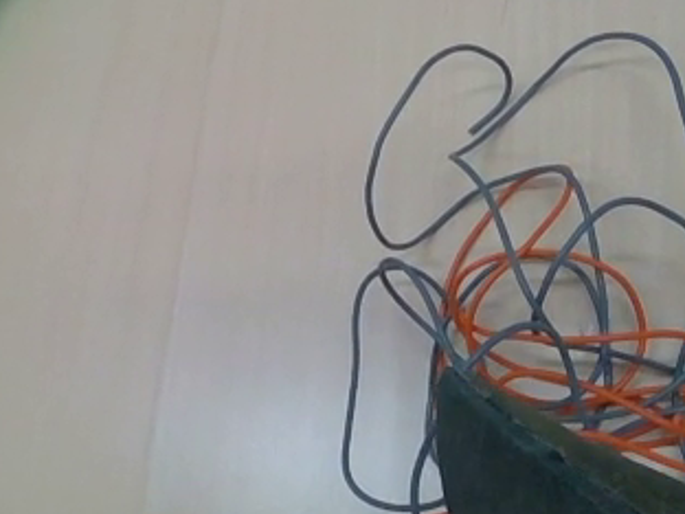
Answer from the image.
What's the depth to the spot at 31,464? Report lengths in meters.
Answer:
Roughly 0.306 m.
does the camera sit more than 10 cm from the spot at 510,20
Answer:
yes
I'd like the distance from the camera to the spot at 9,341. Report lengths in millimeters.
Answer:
I'd estimate 328 mm.
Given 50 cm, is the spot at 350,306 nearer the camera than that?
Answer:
yes
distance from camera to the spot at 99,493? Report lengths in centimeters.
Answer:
The depth is 29.2 cm.
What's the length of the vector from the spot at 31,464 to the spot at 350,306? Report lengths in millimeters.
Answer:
Around 134 mm, point to point.
